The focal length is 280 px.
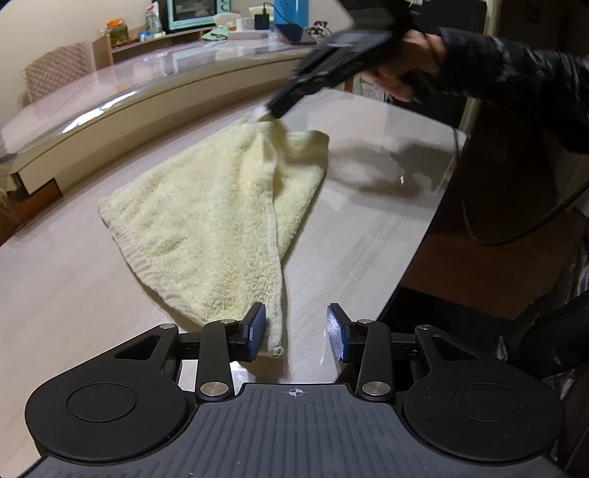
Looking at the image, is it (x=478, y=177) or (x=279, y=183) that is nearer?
(x=279, y=183)

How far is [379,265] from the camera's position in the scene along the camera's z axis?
8.22 inches

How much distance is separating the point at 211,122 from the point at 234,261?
30.6 cm

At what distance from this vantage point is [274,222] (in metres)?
0.220

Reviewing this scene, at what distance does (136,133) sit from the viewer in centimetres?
33.9

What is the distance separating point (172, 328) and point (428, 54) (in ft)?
1.124

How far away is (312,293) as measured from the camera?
0.622ft

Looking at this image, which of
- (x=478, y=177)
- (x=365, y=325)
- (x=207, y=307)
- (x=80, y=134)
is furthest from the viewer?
(x=478, y=177)

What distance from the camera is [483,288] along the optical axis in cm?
95.7

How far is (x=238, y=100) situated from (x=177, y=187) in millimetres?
301

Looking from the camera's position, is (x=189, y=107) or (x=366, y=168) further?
(x=189, y=107)

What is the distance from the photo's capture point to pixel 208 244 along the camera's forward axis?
0.207m

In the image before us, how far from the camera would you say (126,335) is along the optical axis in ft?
0.509

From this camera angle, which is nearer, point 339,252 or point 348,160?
point 339,252

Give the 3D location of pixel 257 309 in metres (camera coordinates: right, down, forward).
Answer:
(-0.018, 0.033, 0.130)

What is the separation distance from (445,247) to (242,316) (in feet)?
3.879

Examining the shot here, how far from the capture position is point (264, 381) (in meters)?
0.146

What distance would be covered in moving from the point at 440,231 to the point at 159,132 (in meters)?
1.211

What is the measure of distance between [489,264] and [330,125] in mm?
1111

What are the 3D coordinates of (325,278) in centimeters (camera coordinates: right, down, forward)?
(2.3, 2.7, 19.9)

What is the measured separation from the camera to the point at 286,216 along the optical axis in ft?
0.760

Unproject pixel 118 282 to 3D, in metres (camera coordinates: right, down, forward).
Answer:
(-0.140, 0.032, 0.185)

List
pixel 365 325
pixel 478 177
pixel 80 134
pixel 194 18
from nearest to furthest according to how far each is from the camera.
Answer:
1. pixel 365 325
2. pixel 80 134
3. pixel 194 18
4. pixel 478 177
